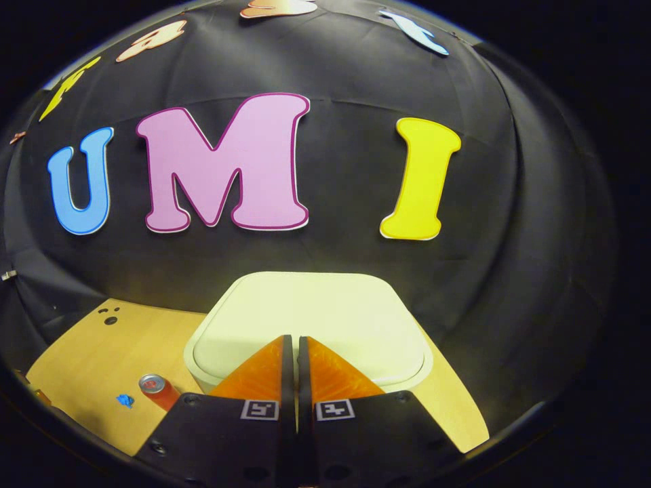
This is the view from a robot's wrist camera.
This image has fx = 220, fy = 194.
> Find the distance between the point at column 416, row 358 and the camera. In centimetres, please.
14.2 cm
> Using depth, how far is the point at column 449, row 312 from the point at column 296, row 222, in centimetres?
59.8 cm
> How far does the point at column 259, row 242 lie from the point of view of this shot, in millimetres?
422 mm
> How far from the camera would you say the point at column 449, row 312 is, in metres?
0.614 m
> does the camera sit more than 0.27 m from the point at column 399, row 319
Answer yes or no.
no
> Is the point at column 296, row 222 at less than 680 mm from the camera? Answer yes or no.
yes
